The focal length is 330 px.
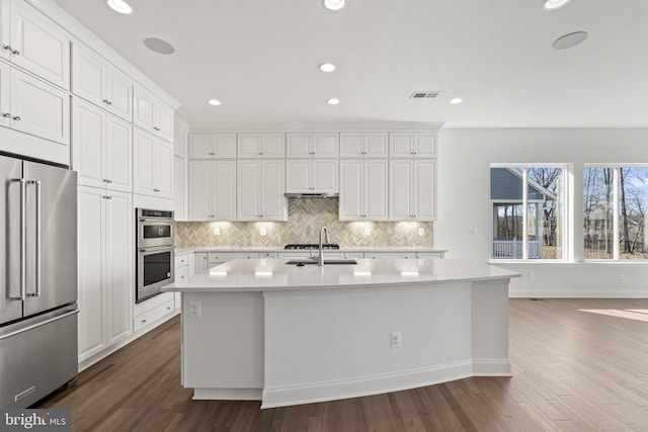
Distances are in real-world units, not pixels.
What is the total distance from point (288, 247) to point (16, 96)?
3.69 meters

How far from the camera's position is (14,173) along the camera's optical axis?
2.05 metres

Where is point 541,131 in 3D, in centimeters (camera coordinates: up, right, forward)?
(145, 371, 565)

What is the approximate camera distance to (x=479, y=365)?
2742 mm

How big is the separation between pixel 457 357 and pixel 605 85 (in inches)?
141

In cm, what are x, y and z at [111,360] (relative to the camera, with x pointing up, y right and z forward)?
(-133, -195, 304)

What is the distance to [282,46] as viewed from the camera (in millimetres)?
2908

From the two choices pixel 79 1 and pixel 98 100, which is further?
pixel 98 100

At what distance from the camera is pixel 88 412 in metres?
2.21

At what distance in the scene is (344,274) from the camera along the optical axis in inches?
101

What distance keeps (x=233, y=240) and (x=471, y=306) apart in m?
4.03

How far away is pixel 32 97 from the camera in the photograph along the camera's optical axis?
2.27 metres

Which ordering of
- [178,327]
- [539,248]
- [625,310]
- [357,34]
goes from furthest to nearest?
[539,248], [625,310], [178,327], [357,34]

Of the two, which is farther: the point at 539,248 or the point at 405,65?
the point at 539,248

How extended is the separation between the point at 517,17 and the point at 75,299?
13.2 feet

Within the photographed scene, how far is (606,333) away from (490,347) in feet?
7.10

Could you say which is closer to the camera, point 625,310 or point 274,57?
point 274,57

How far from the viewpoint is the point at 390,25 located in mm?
2611

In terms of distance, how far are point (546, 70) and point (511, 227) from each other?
10.3 feet

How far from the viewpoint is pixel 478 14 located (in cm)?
247

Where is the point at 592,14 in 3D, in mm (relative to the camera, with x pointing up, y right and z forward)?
(1516, 2023, 2486)

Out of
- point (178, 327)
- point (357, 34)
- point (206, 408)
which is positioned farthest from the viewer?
point (178, 327)

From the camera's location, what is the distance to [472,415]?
2.17 meters
